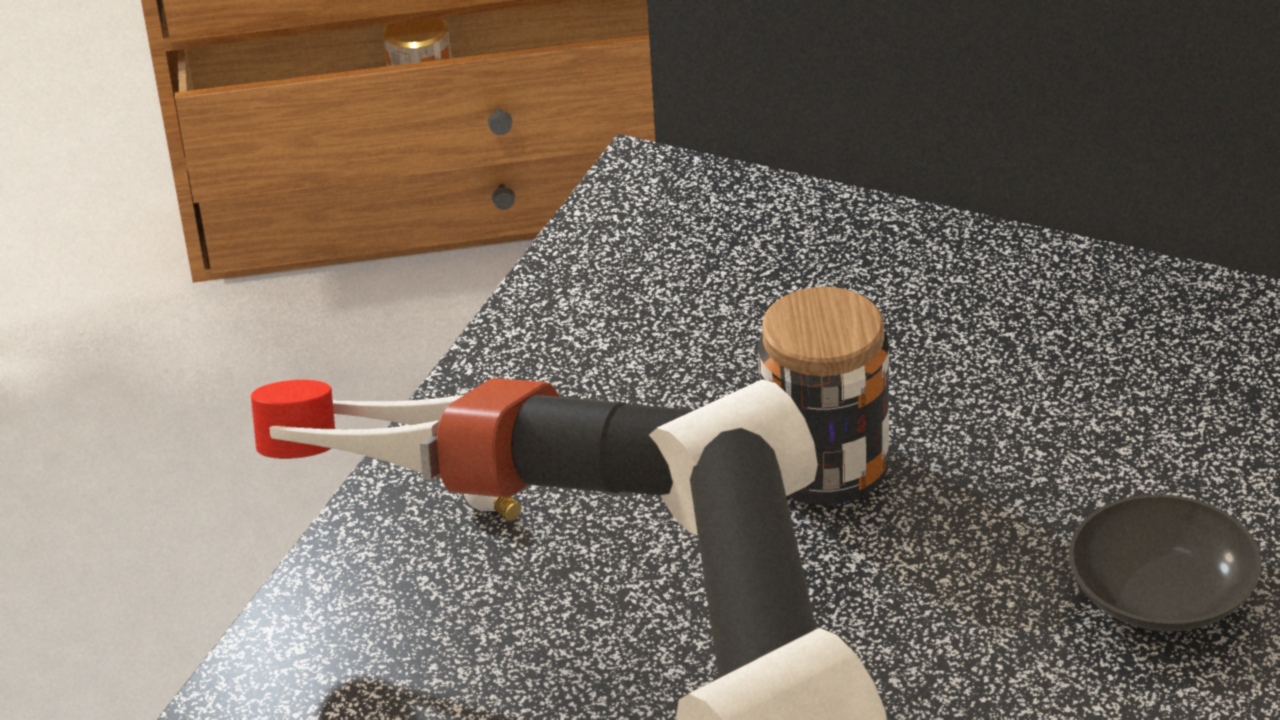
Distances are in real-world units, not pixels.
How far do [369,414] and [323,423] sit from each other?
0.034 metres

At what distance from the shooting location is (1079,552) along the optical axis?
6.220 ft

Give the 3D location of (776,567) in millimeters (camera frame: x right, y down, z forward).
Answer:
(69, 106, 1514)

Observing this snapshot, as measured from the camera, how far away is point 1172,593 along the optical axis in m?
1.888

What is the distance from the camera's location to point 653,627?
189.3cm

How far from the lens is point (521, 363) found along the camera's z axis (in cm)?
210.9

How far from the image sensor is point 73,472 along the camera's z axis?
10.598ft

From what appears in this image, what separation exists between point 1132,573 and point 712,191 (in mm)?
514

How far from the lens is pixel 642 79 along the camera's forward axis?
3290 millimetres

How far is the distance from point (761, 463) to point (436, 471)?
0.219 meters

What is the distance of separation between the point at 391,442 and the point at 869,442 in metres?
0.337

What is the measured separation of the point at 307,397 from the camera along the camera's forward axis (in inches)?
72.55

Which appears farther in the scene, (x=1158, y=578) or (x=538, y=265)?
(x=538, y=265)

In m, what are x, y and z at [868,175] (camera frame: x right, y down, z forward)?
(0.181, -0.146, 2.359)

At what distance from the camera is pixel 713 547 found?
1.566 metres

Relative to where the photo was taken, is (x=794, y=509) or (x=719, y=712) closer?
(x=719, y=712)
